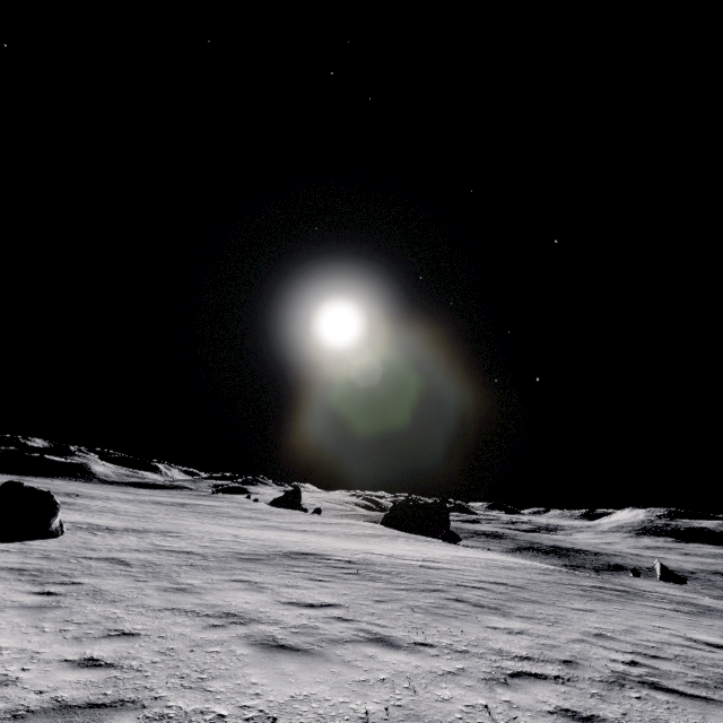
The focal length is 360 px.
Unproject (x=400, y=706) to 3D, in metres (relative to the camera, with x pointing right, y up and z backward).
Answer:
(0.43, -3.84, -4.03)

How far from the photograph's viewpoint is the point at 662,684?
548 cm

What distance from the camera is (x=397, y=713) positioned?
153 inches

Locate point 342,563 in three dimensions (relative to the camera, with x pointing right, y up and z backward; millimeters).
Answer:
(-756, -8180, -14664)

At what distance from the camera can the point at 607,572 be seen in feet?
251

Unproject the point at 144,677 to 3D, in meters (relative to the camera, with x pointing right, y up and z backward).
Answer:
(-2.51, -3.65, -4.18)

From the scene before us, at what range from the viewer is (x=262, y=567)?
40.3ft

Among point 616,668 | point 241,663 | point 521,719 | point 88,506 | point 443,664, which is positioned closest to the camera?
point 521,719

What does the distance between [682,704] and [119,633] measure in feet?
26.1

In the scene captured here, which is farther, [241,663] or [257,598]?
[257,598]

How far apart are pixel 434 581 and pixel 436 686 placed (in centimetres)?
844

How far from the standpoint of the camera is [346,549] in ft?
66.1

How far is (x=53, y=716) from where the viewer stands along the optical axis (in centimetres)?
331

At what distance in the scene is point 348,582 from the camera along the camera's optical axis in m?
10.8

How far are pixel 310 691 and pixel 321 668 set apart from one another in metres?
0.70

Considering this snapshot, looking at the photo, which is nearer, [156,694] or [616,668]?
[156,694]

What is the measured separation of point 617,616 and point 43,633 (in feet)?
43.1

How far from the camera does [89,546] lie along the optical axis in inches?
562

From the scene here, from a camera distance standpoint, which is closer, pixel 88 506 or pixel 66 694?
pixel 66 694

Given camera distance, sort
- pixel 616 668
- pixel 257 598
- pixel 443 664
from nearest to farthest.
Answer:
pixel 443 664 → pixel 616 668 → pixel 257 598

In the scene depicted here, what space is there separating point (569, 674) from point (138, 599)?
7.79 m

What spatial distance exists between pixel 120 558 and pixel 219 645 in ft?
30.2

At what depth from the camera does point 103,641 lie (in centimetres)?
507
